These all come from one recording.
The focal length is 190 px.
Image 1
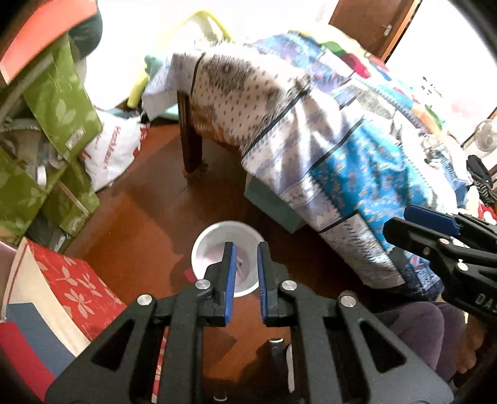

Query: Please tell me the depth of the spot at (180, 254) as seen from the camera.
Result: 581 mm.
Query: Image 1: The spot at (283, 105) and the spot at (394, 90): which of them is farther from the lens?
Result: The farther one is the spot at (394, 90).
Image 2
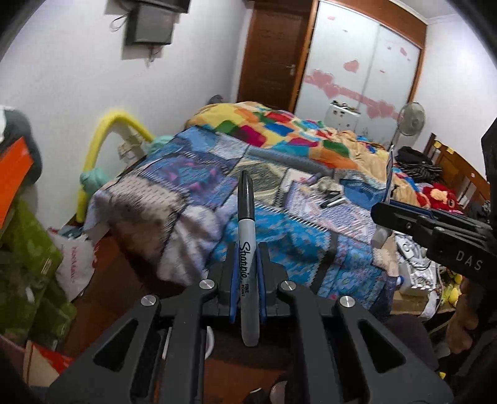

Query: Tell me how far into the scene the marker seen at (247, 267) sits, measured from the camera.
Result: Looks like 108 mm.
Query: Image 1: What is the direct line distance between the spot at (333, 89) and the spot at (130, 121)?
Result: Estimated: 693 mm.
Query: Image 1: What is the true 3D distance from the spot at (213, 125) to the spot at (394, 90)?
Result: It comes to 722 mm.
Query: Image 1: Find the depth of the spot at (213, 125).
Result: 375 mm from the camera.
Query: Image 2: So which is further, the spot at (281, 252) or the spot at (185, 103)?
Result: The spot at (185, 103) is deeper.
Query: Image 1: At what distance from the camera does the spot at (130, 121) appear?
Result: Around 585 mm.
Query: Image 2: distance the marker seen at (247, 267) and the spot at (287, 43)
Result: About 3110 mm, straight-line.
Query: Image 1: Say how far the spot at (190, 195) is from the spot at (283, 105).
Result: Somewhere around 501 mm.
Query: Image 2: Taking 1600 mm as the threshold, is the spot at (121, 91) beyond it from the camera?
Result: No.
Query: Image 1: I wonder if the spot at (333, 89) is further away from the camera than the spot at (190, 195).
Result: No.
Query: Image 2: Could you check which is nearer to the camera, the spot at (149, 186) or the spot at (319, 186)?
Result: It's the spot at (149, 186).
